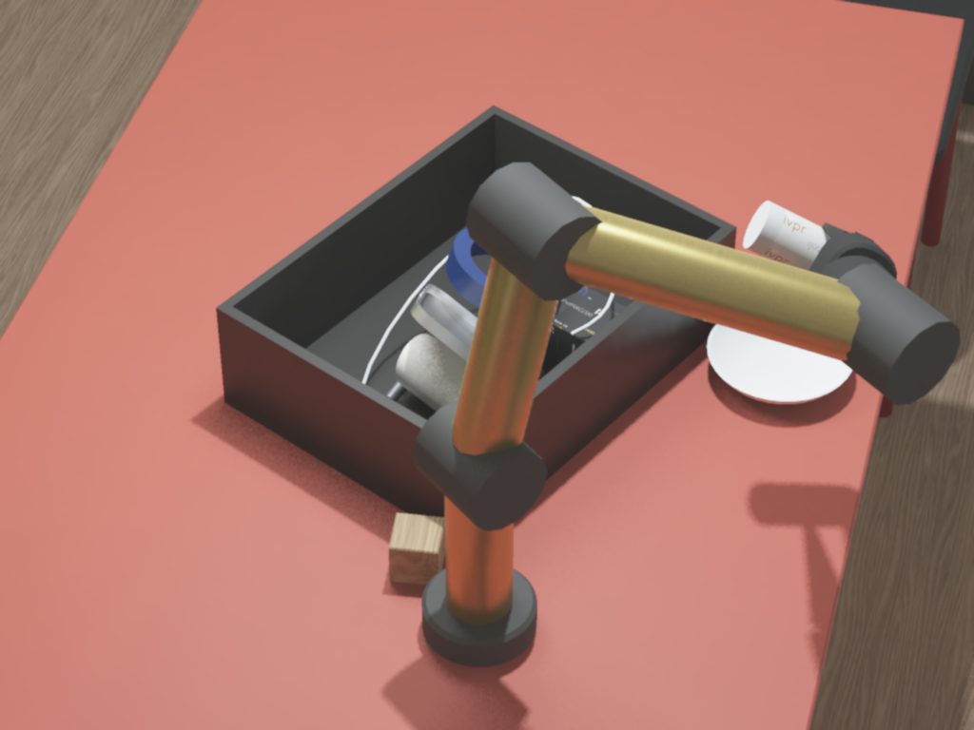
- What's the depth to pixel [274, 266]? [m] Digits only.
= 2.43
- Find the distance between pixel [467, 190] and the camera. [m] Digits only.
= 2.63
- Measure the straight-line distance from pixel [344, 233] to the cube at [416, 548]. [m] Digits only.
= 0.36
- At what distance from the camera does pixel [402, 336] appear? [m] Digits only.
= 2.53
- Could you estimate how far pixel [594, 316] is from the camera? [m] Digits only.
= 2.44
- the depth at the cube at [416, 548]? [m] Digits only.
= 2.27
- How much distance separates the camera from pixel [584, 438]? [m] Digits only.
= 2.41
